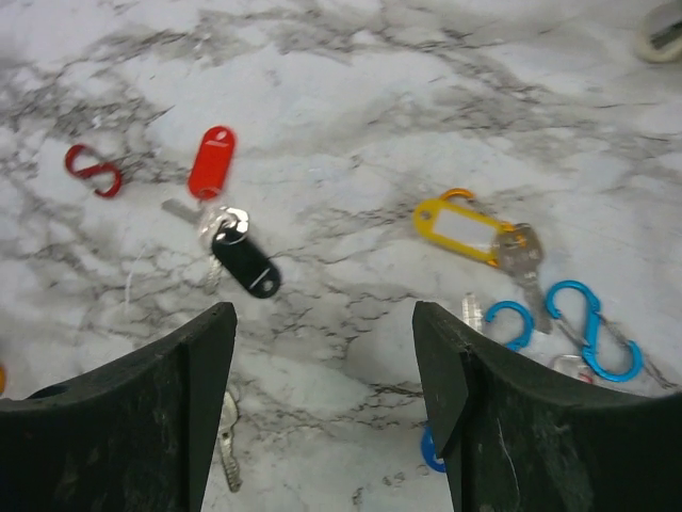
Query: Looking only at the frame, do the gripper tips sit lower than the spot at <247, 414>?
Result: No
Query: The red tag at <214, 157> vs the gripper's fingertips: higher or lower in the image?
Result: Higher
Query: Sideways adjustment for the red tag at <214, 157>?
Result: Left: 69 mm
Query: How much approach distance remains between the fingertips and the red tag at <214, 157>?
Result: 129 mm
